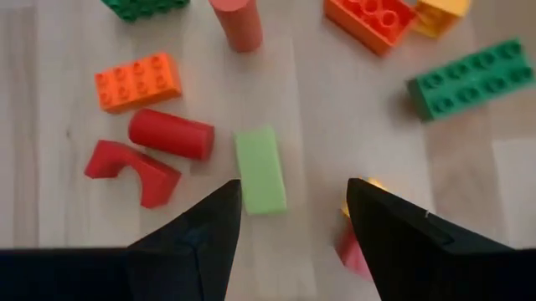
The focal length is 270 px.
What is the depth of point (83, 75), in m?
0.24
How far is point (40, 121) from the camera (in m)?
0.24
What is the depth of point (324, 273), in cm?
20.8
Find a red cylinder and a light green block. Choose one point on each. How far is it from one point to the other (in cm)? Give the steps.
Red cylinder: at (172, 133), depth: about 20.1 cm
Light green block: at (260, 170), depth: about 19.4 cm
Gap in the image plane: about 7.1 cm
Depth gap = 20.1 - 19.4 = 0.7 cm
Straight-line distance = sqrt(gap in the image plane^2 + depth gap^2) = sqrt(7.1^2 + 0.7^2) = 7.1 cm
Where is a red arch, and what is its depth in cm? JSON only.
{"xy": [156, 177], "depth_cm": 19.8}
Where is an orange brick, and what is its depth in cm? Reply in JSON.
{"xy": [137, 81], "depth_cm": 21.4}
